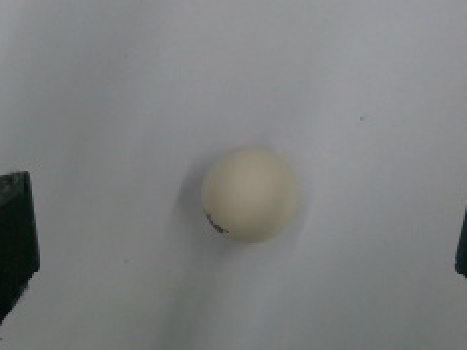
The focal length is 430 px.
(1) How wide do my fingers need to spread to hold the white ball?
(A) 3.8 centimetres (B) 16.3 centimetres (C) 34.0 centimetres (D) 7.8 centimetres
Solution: (A)
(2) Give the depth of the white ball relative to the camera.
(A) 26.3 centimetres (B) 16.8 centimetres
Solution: (B)
